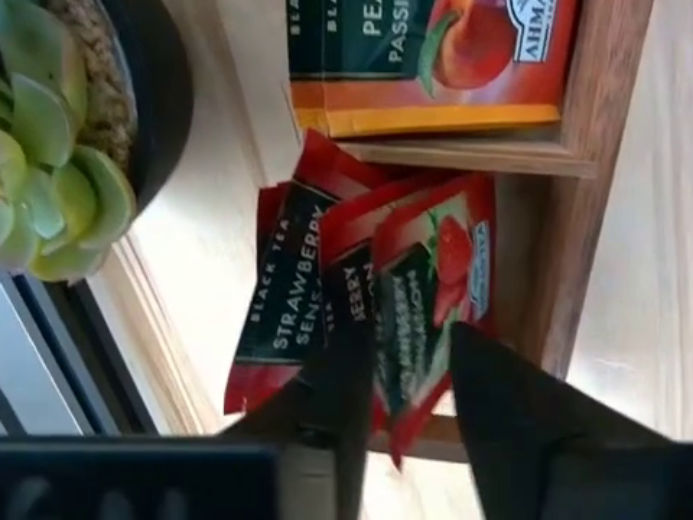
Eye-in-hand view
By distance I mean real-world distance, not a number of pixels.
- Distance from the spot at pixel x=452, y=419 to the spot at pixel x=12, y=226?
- About 123 mm
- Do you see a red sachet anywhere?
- Yes
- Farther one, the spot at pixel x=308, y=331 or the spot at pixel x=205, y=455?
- The spot at pixel x=308, y=331
